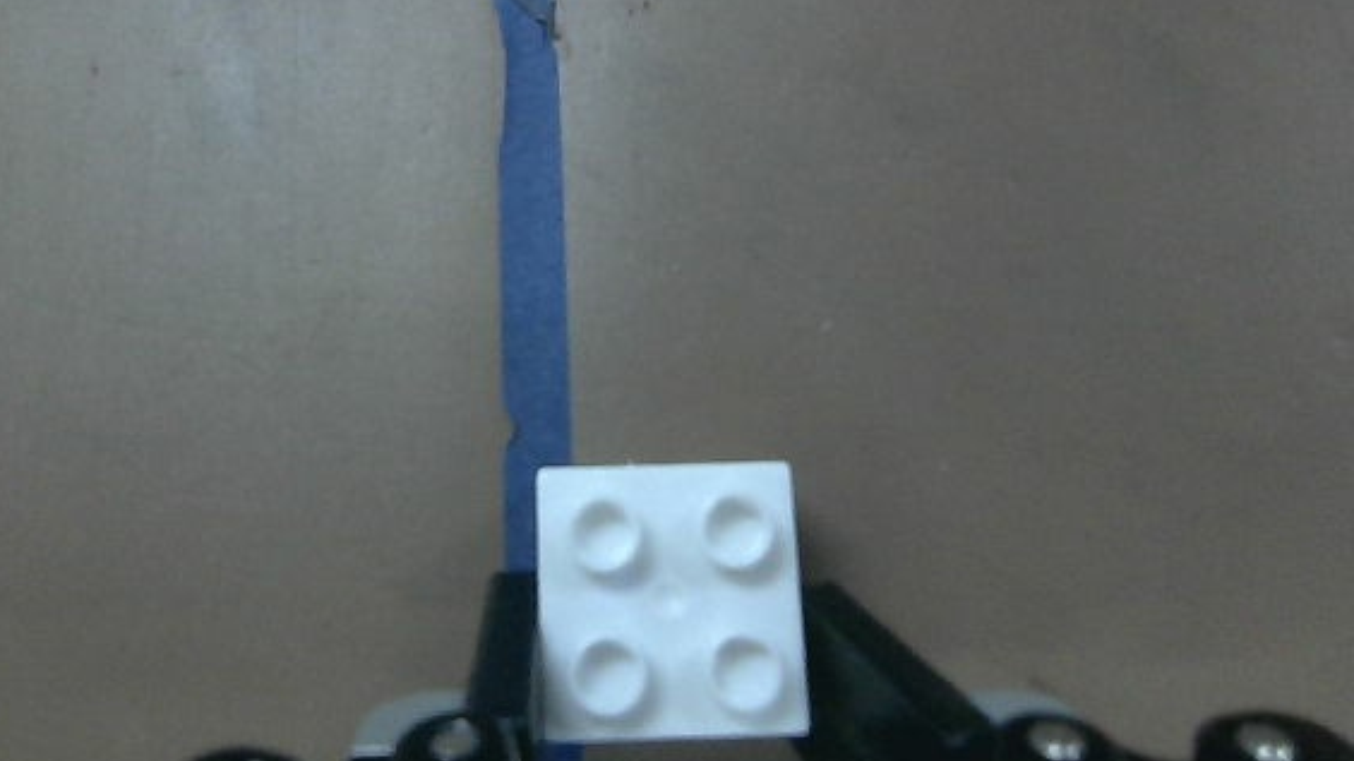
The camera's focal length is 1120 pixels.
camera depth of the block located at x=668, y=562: 5 inches.
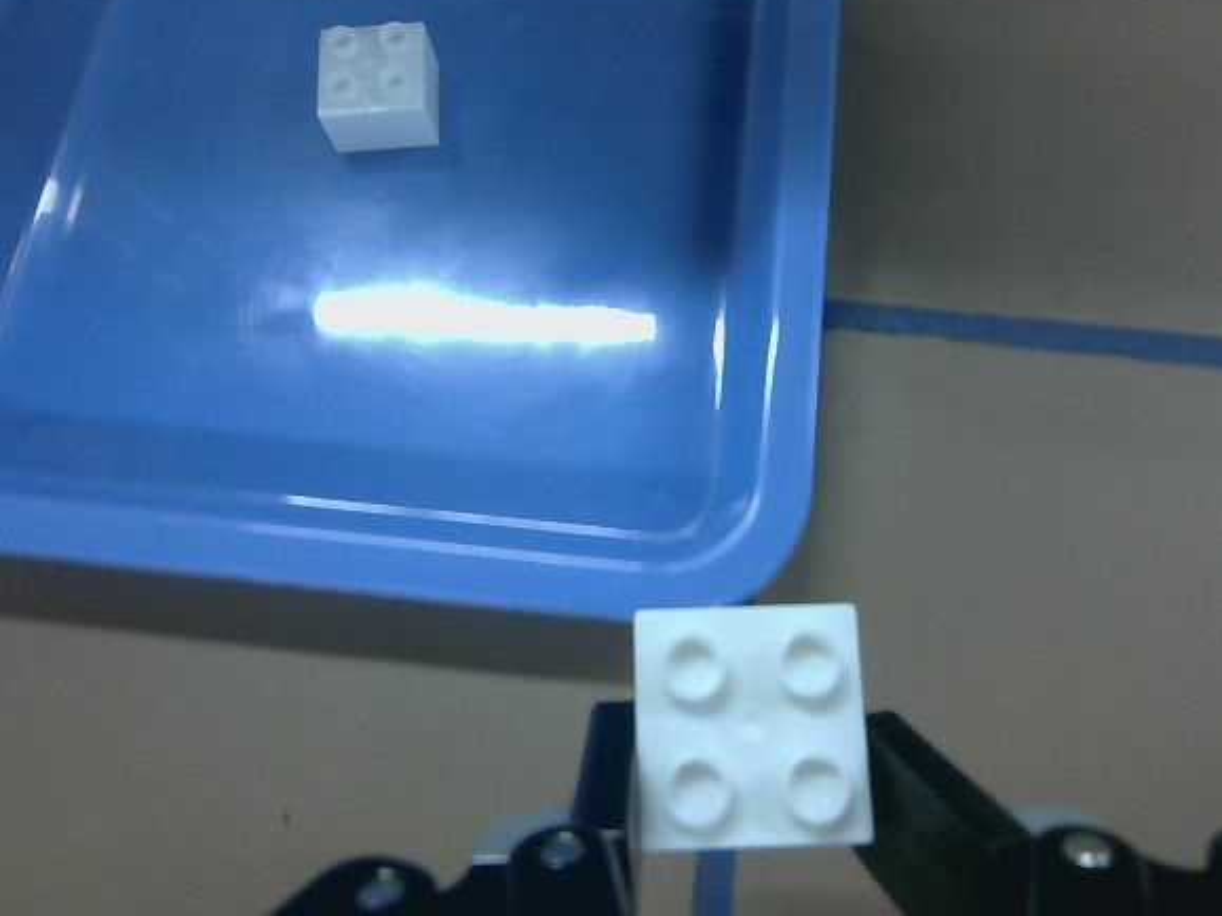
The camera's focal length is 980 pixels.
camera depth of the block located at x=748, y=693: 5 inches.
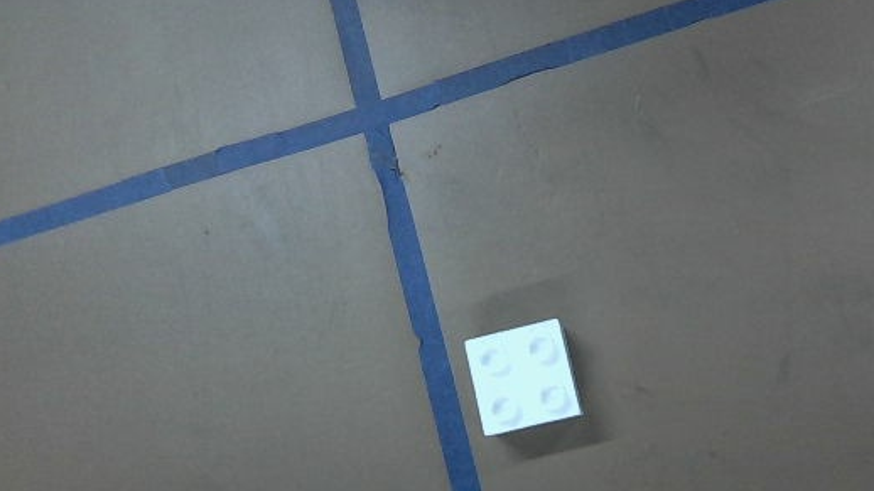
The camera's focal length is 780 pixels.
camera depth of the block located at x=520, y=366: 10 inches.
